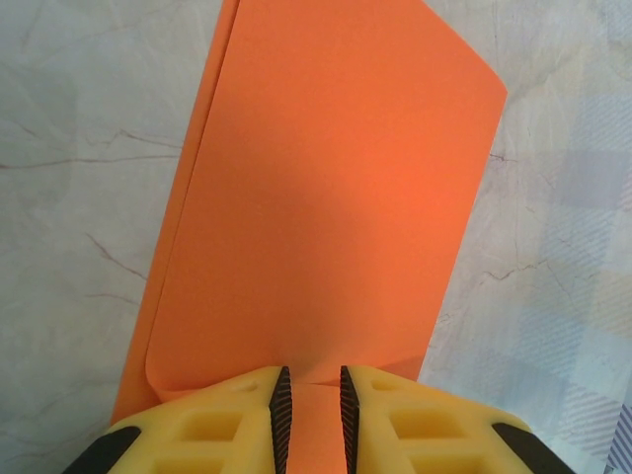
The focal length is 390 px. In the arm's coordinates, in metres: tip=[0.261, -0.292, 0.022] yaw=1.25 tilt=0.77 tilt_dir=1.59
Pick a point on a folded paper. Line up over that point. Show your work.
Folded paper: pixel (326, 179)
Going straight down, the gripper lands at: (298, 375)
Gap right in the image ≈ 0.008 m
Gap up in the image ≈ 0.048 m
Image right, in the arm's axes = (cos(yaw), sin(yaw)) = (cos(1.25), sin(1.25)) = (0.315, 0.949)
Image up, in the arm's axes = (-sin(yaw), cos(yaw)) = (-0.949, 0.315)
Move = gap right · image right + gap up · image up = 0.008 · (0.315, 0.949) + 0.048 · (-0.949, 0.315) = (-0.043, 0.023) m
Goal = tip + move = (0.261, -0.292) + (-0.043, 0.023) = (0.218, -0.269) m
Distance to move = √((-0.043)² + 0.023²) = 0.049 m
Lined up before the move (within 0.02 m)? 0.049 ≥ 0.02, so no
